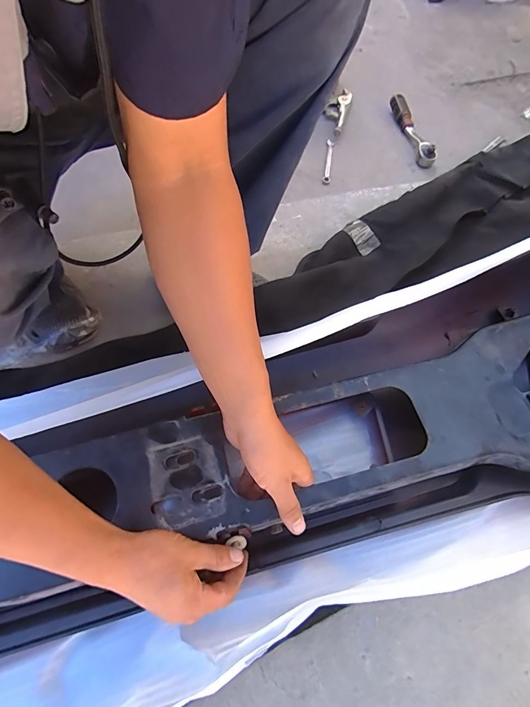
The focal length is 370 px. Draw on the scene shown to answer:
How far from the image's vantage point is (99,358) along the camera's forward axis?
0.508 m

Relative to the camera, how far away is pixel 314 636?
407 mm

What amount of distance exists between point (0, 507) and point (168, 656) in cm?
24.5

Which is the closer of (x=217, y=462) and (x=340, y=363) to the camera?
(x=217, y=462)

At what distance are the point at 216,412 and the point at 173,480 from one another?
0.298ft

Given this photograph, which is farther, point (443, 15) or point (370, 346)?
point (443, 15)

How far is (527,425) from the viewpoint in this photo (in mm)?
450

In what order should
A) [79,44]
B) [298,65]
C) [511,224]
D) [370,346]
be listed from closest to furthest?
[79,44], [298,65], [370,346], [511,224]

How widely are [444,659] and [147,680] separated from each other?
0.312 m

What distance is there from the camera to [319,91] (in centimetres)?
36.6

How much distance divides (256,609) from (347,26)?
56.8 cm

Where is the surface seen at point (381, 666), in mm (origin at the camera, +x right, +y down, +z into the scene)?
(124, 333, 392)

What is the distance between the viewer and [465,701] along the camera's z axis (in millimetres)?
377

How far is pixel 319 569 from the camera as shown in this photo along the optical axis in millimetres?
422

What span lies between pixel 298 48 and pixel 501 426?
1.514 ft

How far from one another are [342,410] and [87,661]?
40.1 cm

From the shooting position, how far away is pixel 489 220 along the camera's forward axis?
0.721m

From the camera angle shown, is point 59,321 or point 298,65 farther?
point 59,321

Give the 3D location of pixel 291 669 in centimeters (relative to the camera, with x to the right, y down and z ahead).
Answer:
(2.8, 33.7, 39.2)

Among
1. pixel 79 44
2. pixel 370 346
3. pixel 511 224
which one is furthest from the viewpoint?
pixel 511 224

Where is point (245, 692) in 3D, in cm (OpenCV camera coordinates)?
(-2.0, 35.6, 38.6)

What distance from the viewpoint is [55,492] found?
0.991 feet

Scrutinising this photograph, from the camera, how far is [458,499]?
46.0 centimetres
